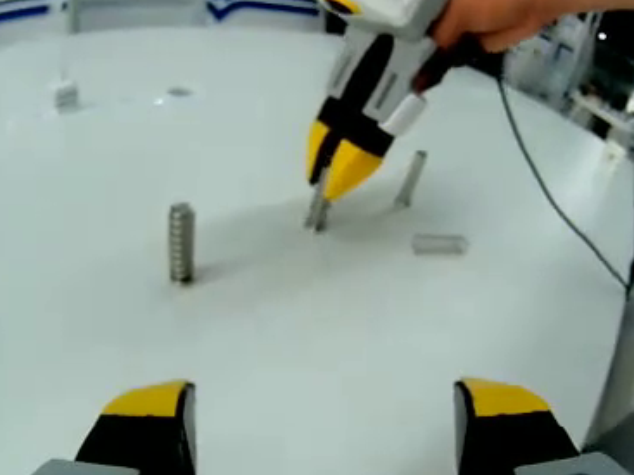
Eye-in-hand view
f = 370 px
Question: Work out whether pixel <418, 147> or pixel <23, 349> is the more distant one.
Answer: pixel <418, 147>

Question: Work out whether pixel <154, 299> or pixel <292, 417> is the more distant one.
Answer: pixel <154, 299>

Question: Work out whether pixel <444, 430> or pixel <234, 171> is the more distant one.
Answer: pixel <234, 171>

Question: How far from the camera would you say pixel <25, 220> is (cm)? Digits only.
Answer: 22.4

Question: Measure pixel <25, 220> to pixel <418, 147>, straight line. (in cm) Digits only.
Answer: 48.8

